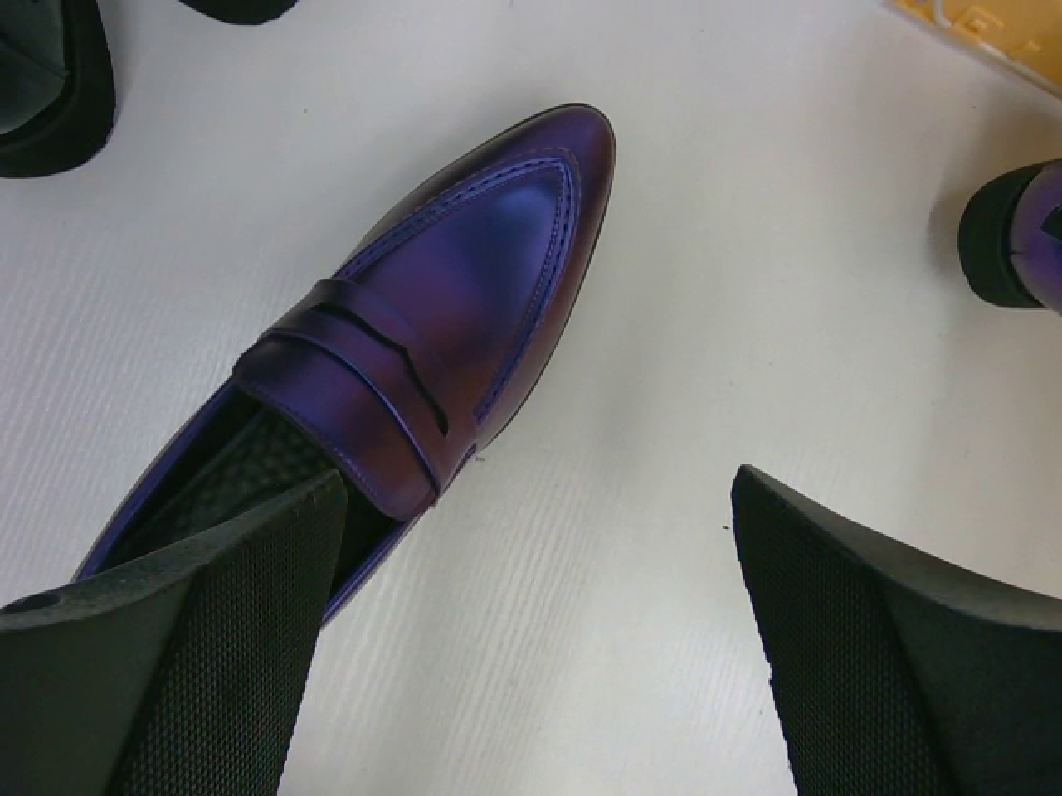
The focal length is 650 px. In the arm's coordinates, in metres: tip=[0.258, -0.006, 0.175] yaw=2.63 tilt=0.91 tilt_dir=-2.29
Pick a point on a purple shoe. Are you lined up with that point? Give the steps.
Purple shoe: at (1013, 219)
Where the gripper would land if lowered straight down: (466, 450)
Error right in the image ≈ 0.263 m
Error up in the image ≈ 0.105 m
Image right, in the arm's axes = (cos(yaw), sin(yaw)) = (cos(2.63), sin(2.63)) = (-0.872, 0.490)
Image up, in the arm's axes = (-sin(yaw), cos(yaw)) = (-0.490, -0.872)
Move = error right × image right + error up × image up = 0.263 × (-0.872, 0.490) + 0.105 × (-0.490, -0.872) = (-0.281, 0.037) m
Goal = tip + move = (0.258, -0.006) + (-0.281, 0.037) = (-0.023, 0.031) m
Length of the move = √((-0.281)² + 0.037²) = 0.283 m
Lined up (within 0.02 m)? 0.283 ≥ 0.02, so no
